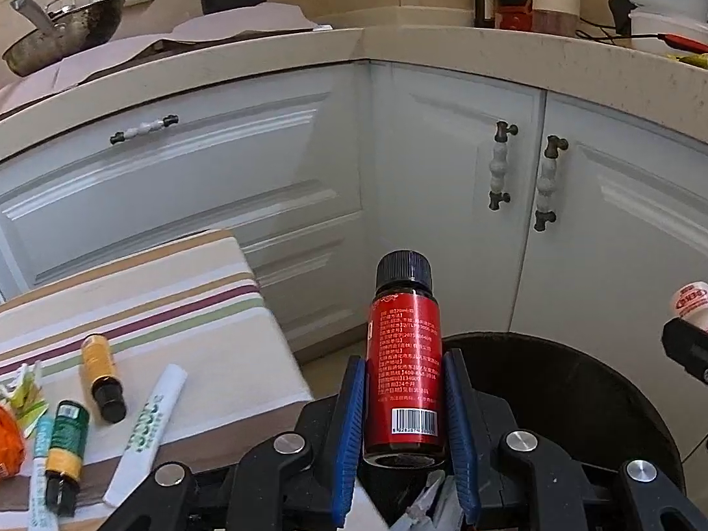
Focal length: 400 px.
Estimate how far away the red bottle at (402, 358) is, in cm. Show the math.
Actual span ≈ 2.2 cm
Edge pixels: (366, 358), (442, 360)
Apparent span = √((442 − 366)² + (360 − 358)²) = 76 px
Depth = focal length × actual span ÷ apparent span = 400 × 2.2 ÷ 76 = 11.6 cm
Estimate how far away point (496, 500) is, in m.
0.06
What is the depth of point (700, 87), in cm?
23.1
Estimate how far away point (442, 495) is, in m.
0.37
